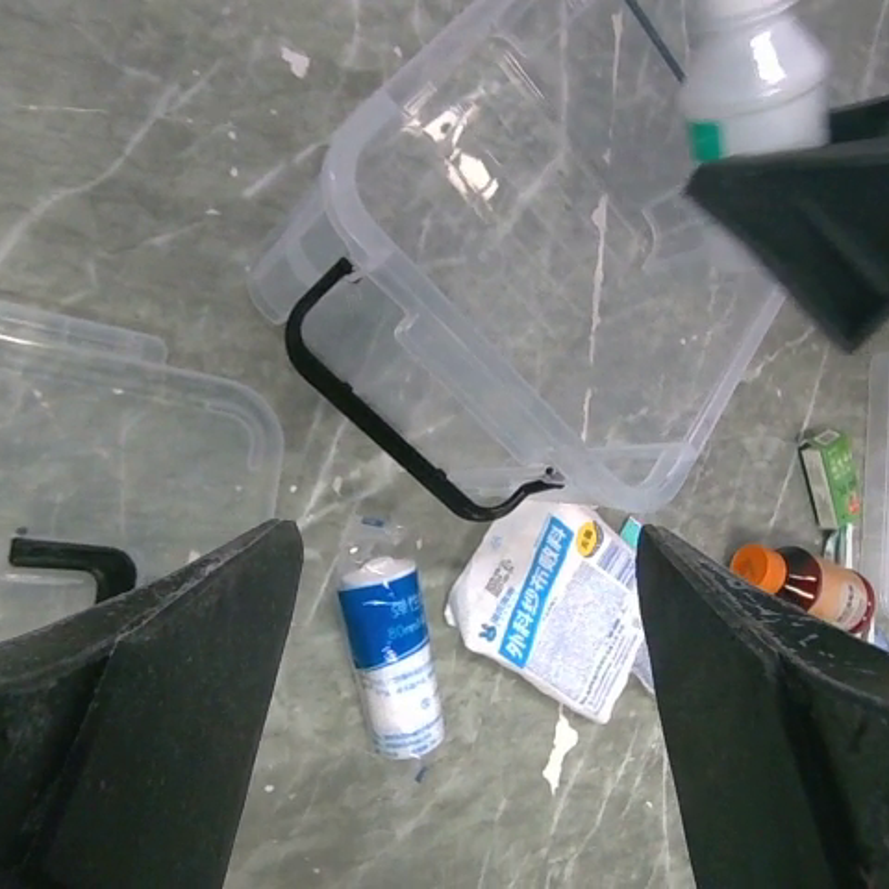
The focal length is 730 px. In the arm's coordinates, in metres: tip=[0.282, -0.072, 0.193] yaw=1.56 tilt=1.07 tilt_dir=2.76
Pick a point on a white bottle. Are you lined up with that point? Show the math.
White bottle: at (752, 97)
Going straight down, the gripper lands at: (260, 523)
Offset right in the picture ≈ 0.103 m
Offset up in the picture ≈ 0.135 m
Picture right, in the arm's axes = (cos(yaw), sin(yaw)) = (cos(1.56), sin(1.56)) = (0.011, 1.000)
Picture up, in the arm's axes = (-sin(yaw), cos(yaw)) = (-1.000, 0.011)
Move = offset right × picture right + offset up × picture up = 0.103 × (0.011, 1.000) + 0.135 × (-1.000, 0.011) = (-0.134, 0.104) m
Target = tip + move = (0.282, -0.072) + (-0.134, 0.104) = (0.148, 0.032) m
Distance to move = √((-0.134)² + 0.104²) = 0.170 m
Lined up (within 0.02 m)? 0.170 ≥ 0.02, so no
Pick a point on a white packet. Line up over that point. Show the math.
White packet: at (543, 601)
Going straight down, the gripper lands at: (260, 523)
Offset right in the picture ≈ 0.132 m
Offset up in the picture ≈ -0.038 m
Picture right, in the arm's axes = (cos(yaw), sin(yaw)) = (cos(1.56), sin(1.56)) = (0.011, 1.000)
Picture up, in the arm's axes = (-sin(yaw), cos(yaw)) = (-1.000, 0.011)
Move = offset right × picture right + offset up × picture up = 0.132 × (0.011, 1.000) + (-0.038) × (-1.000, 0.011) = (0.039, 0.132) m
Target = tip + move = (0.282, -0.072) + (0.039, 0.132) = (0.321, 0.060) m
Distance to move = √(0.039² + 0.132²) = 0.138 m
Lined up to begin with (within 0.02 m)? 0.138 ≥ 0.02, so no
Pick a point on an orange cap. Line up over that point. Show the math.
Orange cap: at (762, 565)
Going straight down, the gripper lands at: (260, 523)
Offset right in the picture ≈ 0.281 m
Offset up in the picture ≈ -0.026 m
Picture right, in the arm's axes = (cos(yaw), sin(yaw)) = (cos(1.56), sin(1.56)) = (0.011, 1.000)
Picture up, in the arm's axes = (-sin(yaw), cos(yaw)) = (-1.000, 0.011)
Move = offset right × picture right + offset up × picture up = 0.281 × (0.011, 1.000) + (-0.026) × (-1.000, 0.011) = (0.029, 0.281) m
Target = tip + move = (0.282, -0.072) + (0.029, 0.281) = (0.311, 0.209) m
Distance to move = √(0.029² + 0.281²) = 0.282 m
Lined up to begin with (within 0.02 m)? 0.282 ≥ 0.02, so no
